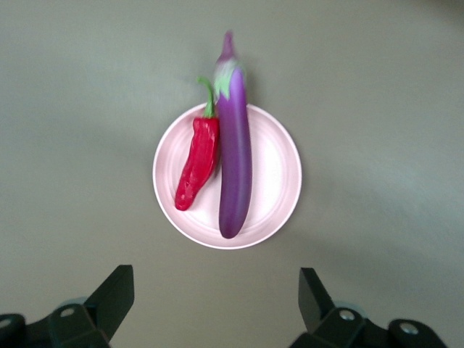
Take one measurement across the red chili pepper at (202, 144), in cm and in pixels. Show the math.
Physical size: about 14.8 cm
Edges: (191, 205), (213, 94)
Size in the image = sqrt((213 - 191)^2 + (205 - 94)^2) = 113 px
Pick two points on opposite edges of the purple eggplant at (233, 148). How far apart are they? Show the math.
Physical size: about 24.7 cm
Edges: (229, 31), (236, 234)
Size in the image = sqrt((236 - 229)^2 + (234 - 31)^2) = 203 px
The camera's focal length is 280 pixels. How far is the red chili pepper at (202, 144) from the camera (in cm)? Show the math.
Distance from the camera = focal length * physical size / size in the image = 280 * 14.8 / 113 = 36.7 cm
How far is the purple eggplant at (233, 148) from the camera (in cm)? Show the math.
Distance from the camera = focal length * physical size / size in the image = 280 * 24.7 / 203 = 34.1 cm
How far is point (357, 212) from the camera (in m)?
0.385
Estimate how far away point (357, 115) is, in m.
0.369
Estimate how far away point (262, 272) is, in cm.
40.9
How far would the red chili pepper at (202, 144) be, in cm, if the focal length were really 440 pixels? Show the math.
Distance from the camera = focal length * physical size / size in the image = 440 * 14.8 / 113 = 57.6 cm
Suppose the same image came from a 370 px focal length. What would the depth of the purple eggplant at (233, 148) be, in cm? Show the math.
Distance from the camera = focal length * physical size / size in the image = 370 * 24.7 / 203 = 45.0 cm
